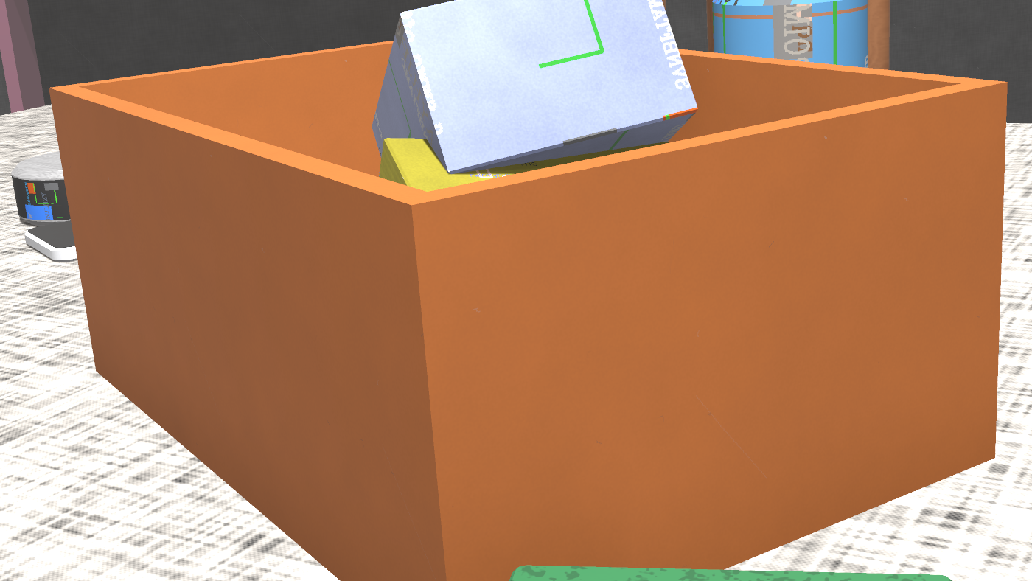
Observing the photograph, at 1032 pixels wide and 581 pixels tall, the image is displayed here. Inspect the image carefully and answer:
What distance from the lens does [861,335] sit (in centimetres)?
39.5

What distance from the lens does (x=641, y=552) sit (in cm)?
36.6

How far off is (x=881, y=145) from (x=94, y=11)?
8.486ft

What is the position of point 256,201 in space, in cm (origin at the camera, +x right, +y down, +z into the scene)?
(-7.2, -2.5, 38.5)

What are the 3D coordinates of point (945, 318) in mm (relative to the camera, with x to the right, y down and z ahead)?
(128, 8, 414)

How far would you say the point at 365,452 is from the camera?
0.358 m

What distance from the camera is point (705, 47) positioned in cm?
300.1

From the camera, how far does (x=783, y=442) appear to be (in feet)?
1.269

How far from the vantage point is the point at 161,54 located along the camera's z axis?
9.144 feet

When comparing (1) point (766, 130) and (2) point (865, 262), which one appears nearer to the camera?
(1) point (766, 130)

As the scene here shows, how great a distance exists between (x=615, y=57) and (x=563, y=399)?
136mm

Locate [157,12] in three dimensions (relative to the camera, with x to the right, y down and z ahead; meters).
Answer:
(-0.715, -0.555, 2.764)

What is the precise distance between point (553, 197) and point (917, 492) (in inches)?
6.68

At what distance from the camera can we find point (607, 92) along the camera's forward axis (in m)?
0.429

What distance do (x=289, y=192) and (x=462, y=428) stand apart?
84 mm

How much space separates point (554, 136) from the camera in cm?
42.4

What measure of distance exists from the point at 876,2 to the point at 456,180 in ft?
1.797

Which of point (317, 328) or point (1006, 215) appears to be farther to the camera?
point (1006, 215)

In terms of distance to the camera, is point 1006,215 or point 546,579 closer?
point 546,579

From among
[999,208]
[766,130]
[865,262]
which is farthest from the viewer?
[999,208]

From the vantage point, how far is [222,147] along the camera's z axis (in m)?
0.399

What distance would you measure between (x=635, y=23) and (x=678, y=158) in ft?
0.341

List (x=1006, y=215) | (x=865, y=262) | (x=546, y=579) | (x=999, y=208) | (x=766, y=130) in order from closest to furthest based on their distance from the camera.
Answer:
(x=546, y=579), (x=766, y=130), (x=865, y=262), (x=999, y=208), (x=1006, y=215)
